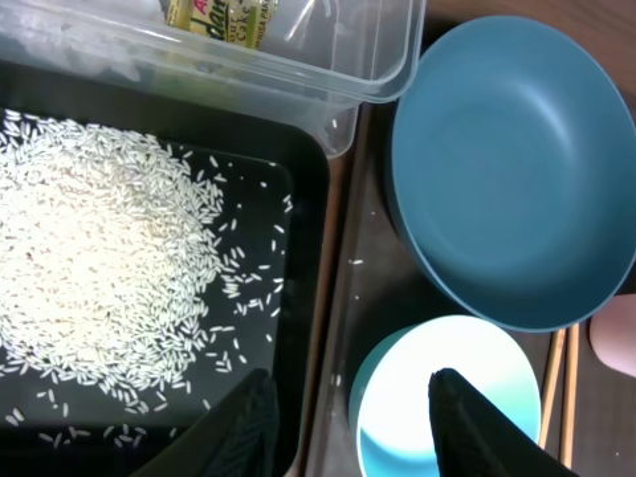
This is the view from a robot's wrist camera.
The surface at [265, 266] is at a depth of 26.0 cm.
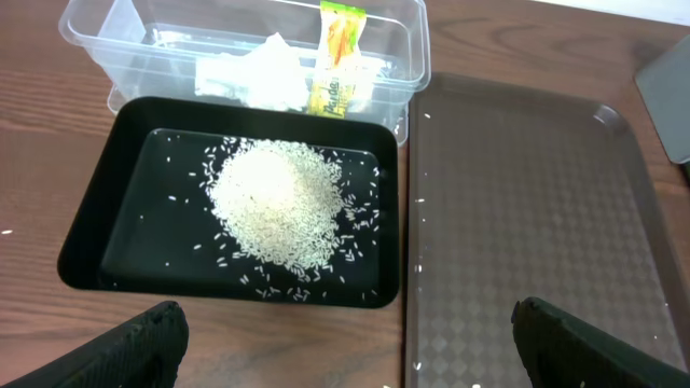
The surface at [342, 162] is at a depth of 38.6 cm.
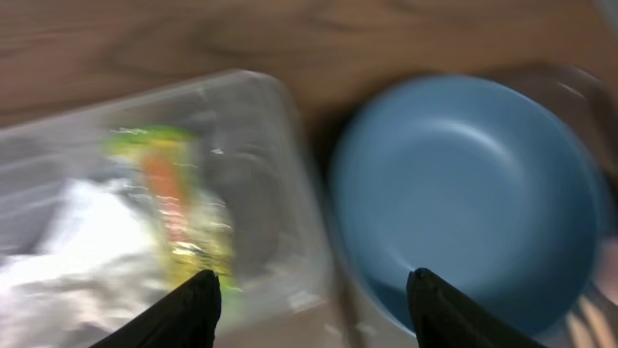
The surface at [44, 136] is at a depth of 27.1 cm.
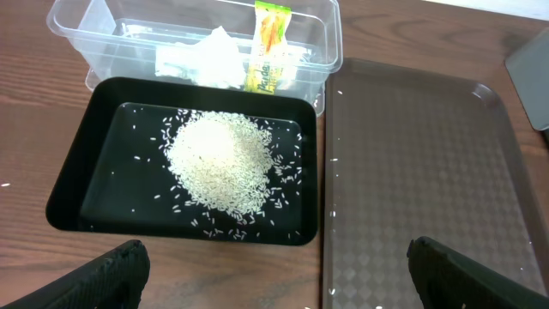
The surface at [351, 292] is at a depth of 31.1 cm.
